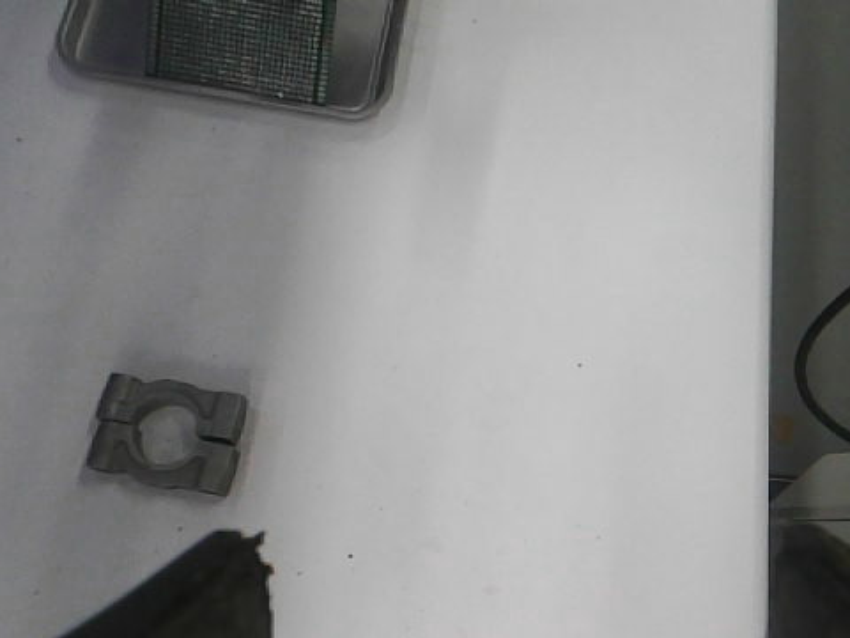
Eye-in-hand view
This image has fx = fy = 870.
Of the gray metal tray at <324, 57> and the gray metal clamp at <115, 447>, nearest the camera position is the gray metal clamp.
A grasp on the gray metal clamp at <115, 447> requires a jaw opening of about 5.1 centimeters.
